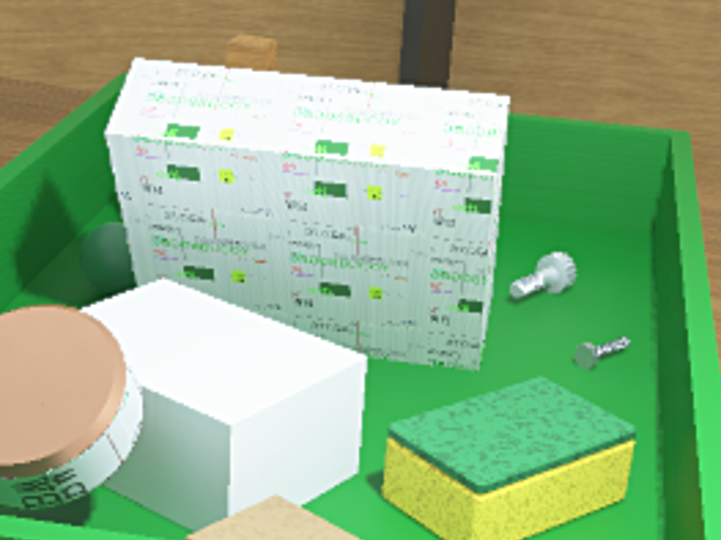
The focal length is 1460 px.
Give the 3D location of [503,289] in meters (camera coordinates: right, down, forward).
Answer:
(0.089, 0.012, 0.922)

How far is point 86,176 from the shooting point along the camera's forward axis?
0.968 meters

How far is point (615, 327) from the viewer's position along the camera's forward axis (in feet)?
2.878

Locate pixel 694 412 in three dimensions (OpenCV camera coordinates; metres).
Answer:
(0.141, 0.060, 0.617)

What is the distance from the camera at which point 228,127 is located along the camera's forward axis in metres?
0.722

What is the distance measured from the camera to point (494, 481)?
62.0 cm

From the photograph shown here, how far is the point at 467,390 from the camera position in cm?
78.5

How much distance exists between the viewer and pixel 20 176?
85.0 cm

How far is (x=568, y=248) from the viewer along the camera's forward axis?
3.272 ft

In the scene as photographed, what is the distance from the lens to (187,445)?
2.042 feet

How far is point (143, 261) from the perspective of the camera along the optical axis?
789 mm
